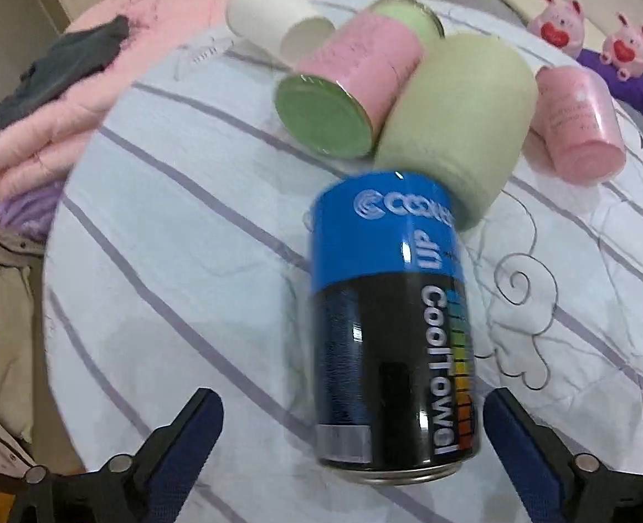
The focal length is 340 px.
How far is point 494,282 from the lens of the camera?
0.509ft

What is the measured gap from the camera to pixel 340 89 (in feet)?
0.495

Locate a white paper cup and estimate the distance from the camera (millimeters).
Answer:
[273,21], 211 millimeters

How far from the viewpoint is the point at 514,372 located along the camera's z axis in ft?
0.446

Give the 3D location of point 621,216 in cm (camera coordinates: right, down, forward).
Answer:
(19.8, -3.7, 16.2)

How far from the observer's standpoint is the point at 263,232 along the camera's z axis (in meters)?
0.182

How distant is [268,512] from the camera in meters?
0.121

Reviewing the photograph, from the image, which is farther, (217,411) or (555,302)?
(555,302)

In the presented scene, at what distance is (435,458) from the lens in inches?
3.30

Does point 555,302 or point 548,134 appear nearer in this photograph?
point 555,302

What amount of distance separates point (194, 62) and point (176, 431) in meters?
0.309

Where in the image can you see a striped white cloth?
[181, 276]

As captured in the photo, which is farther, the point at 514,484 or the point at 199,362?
the point at 199,362

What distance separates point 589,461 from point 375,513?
0.097 metres

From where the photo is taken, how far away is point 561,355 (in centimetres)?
13.5

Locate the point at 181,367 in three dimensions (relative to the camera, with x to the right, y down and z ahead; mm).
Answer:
(-70, 50, 154)

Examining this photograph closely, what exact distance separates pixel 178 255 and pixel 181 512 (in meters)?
0.137

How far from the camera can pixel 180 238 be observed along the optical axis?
0.186 meters

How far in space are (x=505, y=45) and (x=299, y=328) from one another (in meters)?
0.180
